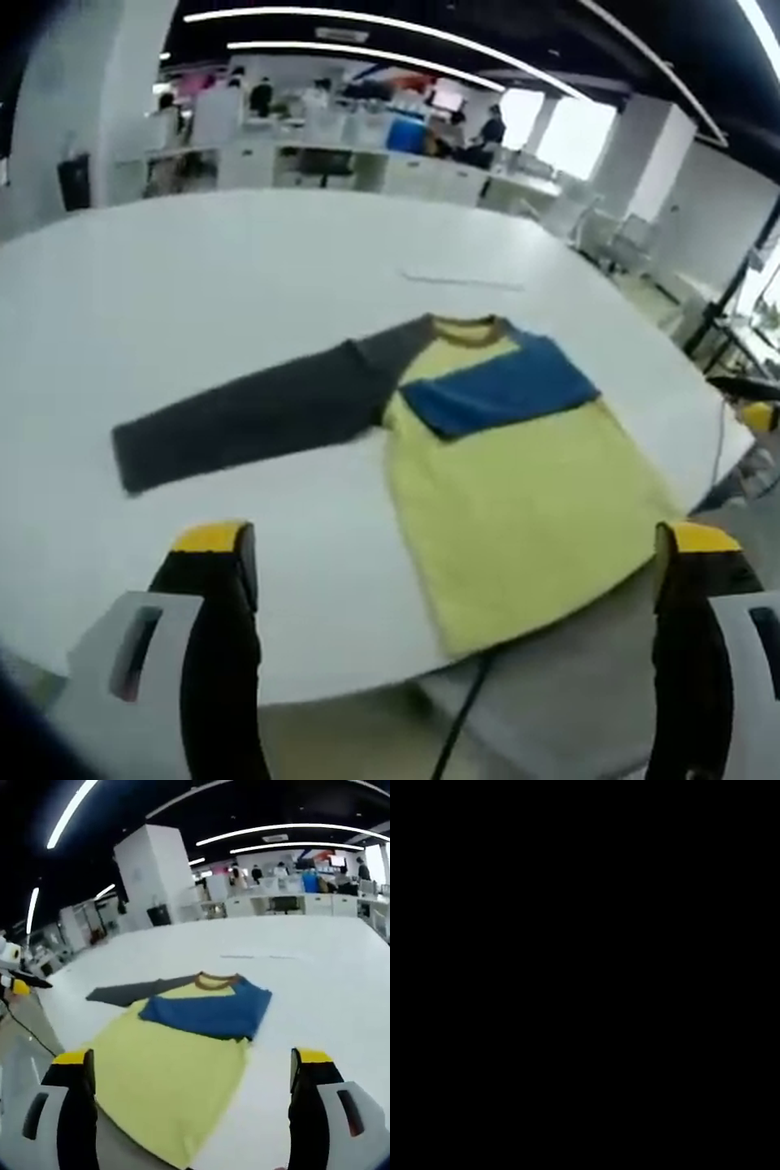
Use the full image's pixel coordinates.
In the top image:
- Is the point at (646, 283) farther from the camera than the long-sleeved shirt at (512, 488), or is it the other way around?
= point at (646, 283)
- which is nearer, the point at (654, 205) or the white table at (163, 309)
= white table at (163, 309)
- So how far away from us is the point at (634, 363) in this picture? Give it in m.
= 0.580
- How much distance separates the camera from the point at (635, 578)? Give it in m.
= 0.266
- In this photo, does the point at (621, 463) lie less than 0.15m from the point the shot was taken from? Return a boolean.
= false
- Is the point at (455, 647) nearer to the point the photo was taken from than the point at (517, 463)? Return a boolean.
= true
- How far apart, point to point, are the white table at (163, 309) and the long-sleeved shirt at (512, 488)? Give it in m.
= 0.548
